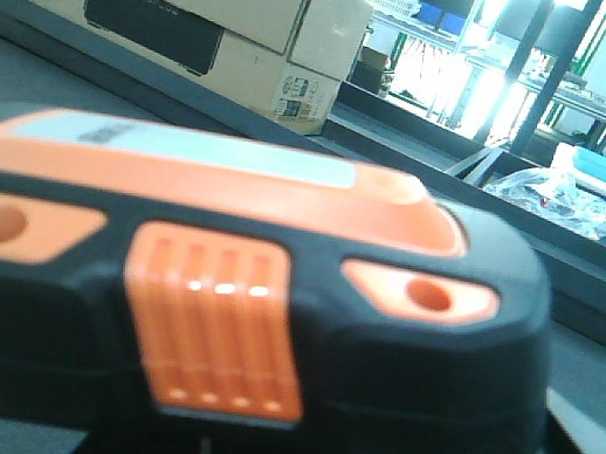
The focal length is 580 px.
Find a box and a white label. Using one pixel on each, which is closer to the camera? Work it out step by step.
Box: at (276, 52), depth ≈ 83.0 cm
White label: at (146, 138), depth ≈ 9.1 cm
Compare the depths: 9.1 < 83.0
Closer to the camera: white label
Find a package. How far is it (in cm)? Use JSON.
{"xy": [548, 192], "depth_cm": 141.9}
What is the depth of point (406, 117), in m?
1.653
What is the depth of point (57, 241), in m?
0.066
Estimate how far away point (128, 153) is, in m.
0.082
